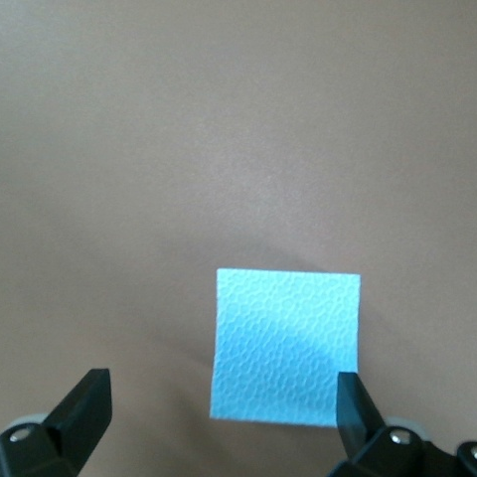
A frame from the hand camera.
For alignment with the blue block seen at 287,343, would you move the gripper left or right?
Right.
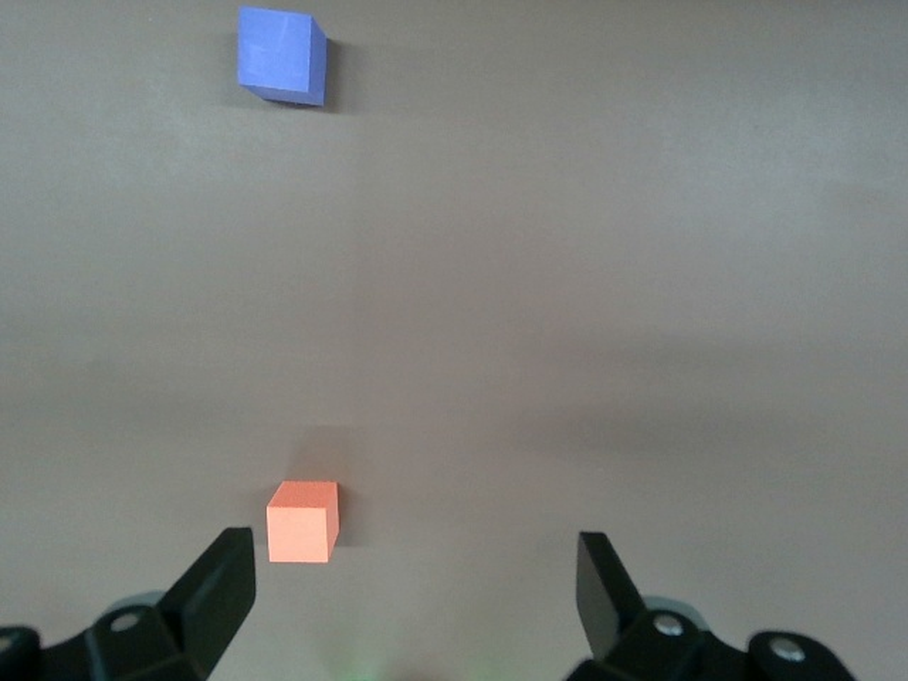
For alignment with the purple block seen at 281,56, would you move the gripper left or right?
Left.
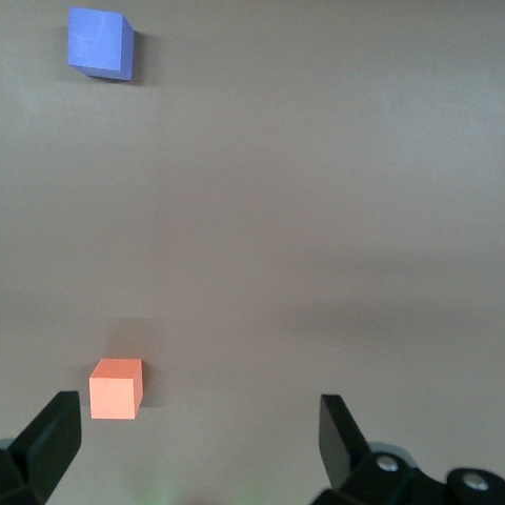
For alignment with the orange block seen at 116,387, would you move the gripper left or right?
Left.
